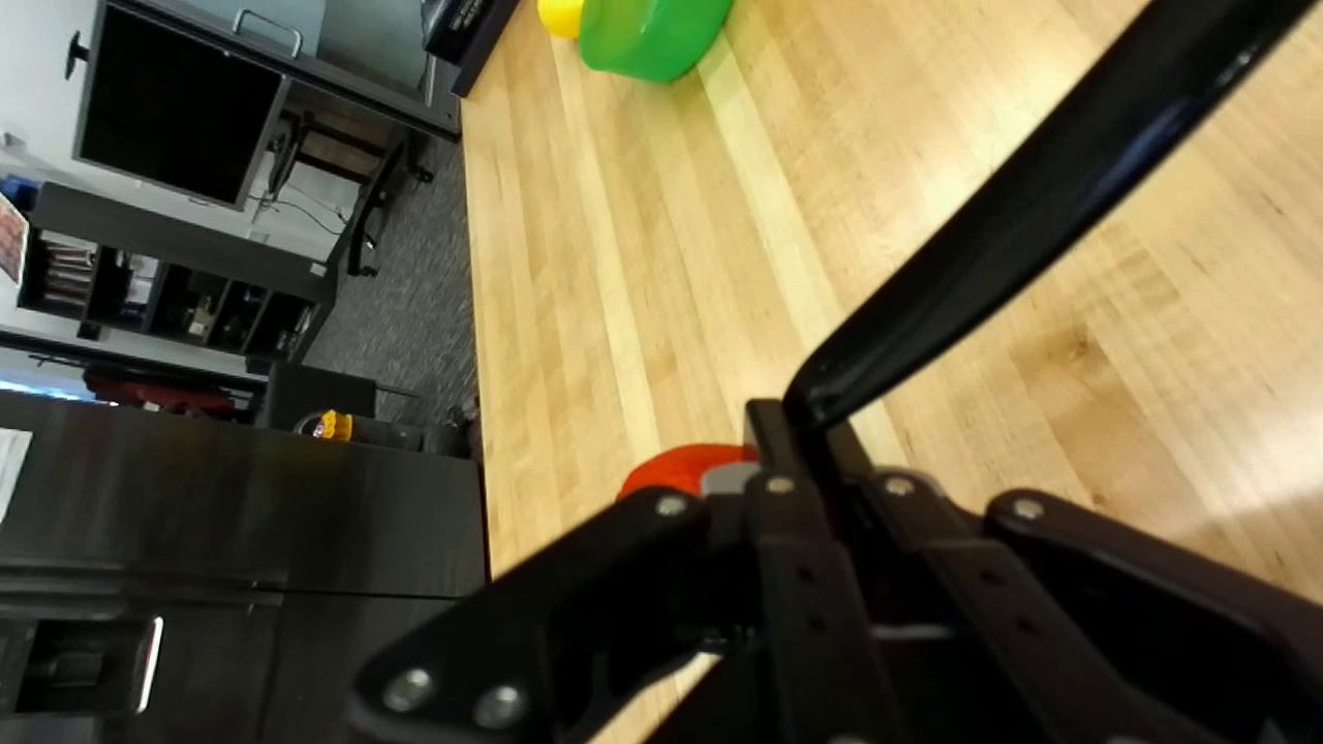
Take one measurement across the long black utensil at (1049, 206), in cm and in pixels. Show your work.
Actual span ~ 1.4 cm
Opposite edges: (1004, 163), (1081, 238)
Span in pixels = sqrt((1081 - 1004)**2 + (238 - 163)**2) = 107 px
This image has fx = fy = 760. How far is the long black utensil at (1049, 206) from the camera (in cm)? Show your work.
Distance from the camera = focal length * actual span / span in pixels = 760 * 1.4 / 107 = 9.9 cm
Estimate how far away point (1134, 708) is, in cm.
7.2
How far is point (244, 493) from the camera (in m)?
2.294
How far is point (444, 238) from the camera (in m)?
3.826
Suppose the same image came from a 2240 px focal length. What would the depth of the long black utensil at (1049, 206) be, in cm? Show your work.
Distance from the camera = focal length * actual span / span in pixels = 2240 * 1.4 / 107 = 29.3 cm
